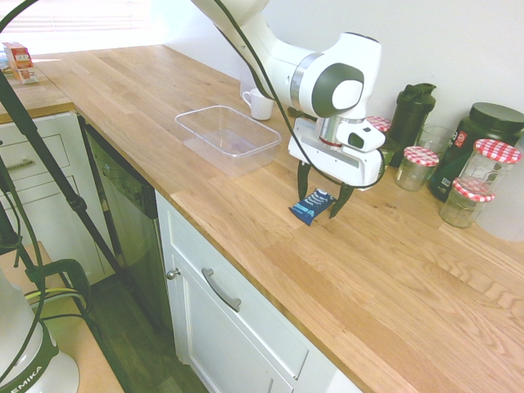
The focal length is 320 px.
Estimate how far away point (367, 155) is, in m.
0.56
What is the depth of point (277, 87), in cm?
52.4
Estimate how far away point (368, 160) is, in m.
0.56
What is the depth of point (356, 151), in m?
0.57
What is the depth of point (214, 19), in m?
0.37
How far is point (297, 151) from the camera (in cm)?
68.1
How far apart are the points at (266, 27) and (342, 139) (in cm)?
22.6
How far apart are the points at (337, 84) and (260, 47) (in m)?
0.14
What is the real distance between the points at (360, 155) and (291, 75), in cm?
18.8
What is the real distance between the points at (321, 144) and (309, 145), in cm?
2.7
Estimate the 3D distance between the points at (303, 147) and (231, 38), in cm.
27.8
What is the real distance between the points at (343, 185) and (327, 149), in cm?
7.9
